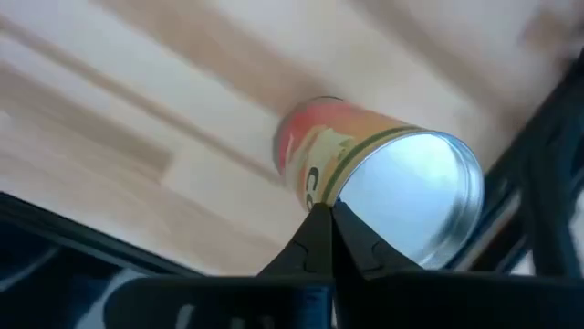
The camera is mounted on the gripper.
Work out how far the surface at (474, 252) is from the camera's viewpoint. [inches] About 11 in from the camera.
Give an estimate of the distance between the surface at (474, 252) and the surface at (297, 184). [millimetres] Around 209 mm, point to point.
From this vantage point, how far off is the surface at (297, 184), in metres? Close to 0.15 m.
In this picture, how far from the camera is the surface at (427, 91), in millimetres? Estimated at 231 mm.
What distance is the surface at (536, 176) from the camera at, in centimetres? 23 cm.
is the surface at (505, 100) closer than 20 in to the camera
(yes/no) Yes
